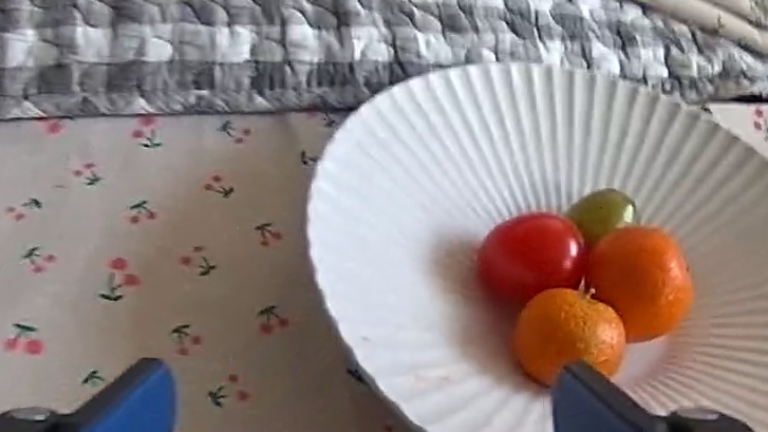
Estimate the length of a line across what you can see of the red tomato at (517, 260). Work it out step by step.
Real size ≈ 3.9 cm
Endpoints: (477, 274), (583, 239)
Apparent size = √((583 − 477)² + (274 − 239)²) = 112 px
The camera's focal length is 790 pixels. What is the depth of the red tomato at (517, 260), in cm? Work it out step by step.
Depth = focal length × real size / apparent size = 790 × 3.9 / 112 = 27.5 cm
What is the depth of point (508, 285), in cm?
27.0
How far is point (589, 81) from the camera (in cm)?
34.2
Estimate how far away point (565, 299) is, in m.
0.249
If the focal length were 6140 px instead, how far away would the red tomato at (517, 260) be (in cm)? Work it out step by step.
Depth = focal length × real size / apparent size = 6140 × 3.9 / 112 = 213.8 cm
